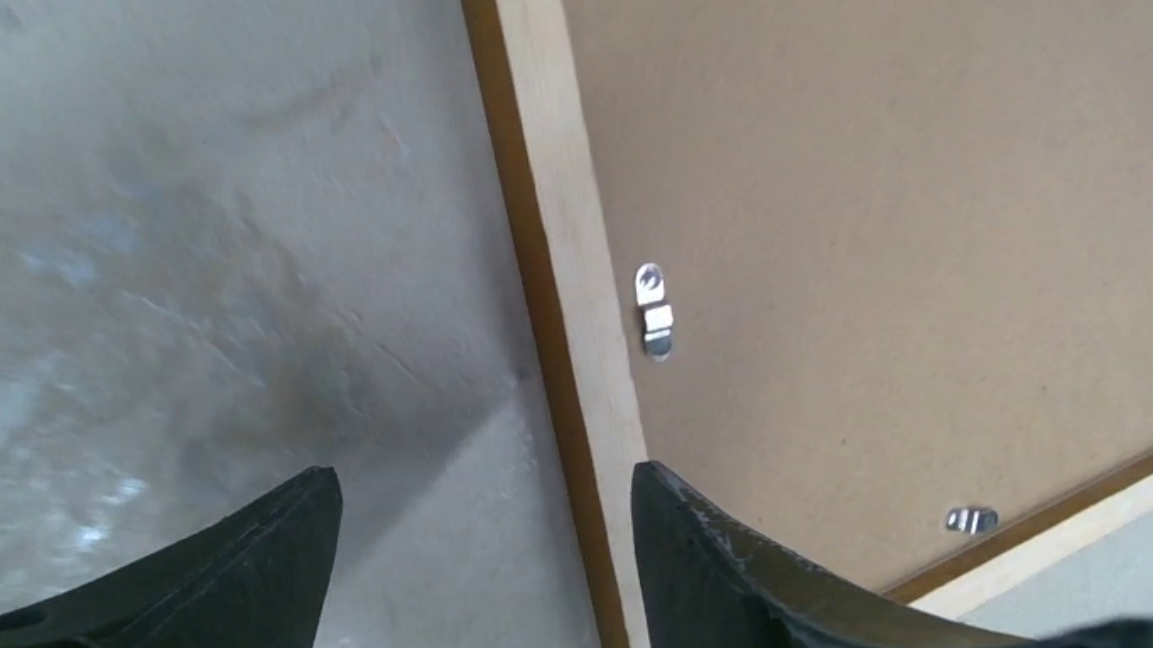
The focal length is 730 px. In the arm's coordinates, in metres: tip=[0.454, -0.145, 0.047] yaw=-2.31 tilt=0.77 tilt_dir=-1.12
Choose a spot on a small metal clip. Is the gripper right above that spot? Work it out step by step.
Small metal clip: pixel (649, 286)
Spot straight below the gripper: (449, 443)
Error right in the picture ≈ 0.051 m
Error up in the picture ≈ 0.038 m
Picture right, in the arm's axes = (cos(yaw), sin(yaw)) = (cos(-2.31), sin(-2.31)) = (-0.674, -0.739)
Picture up, in the arm's axes = (-sin(yaw), cos(yaw)) = (0.739, -0.674)
Move = error right × picture right + error up × picture up = 0.051 × (-0.674, -0.739) + 0.038 × (0.739, -0.674) = (-0.006, -0.063) m
New position = tip + move = (0.454, -0.145) + (-0.006, -0.063) = (0.448, -0.208) m
Length of the move = √((-0.006)² + (-0.063)²) = 0.063 m
Lined up (within 0.02 m)? 0.063 ≥ 0.02, so no
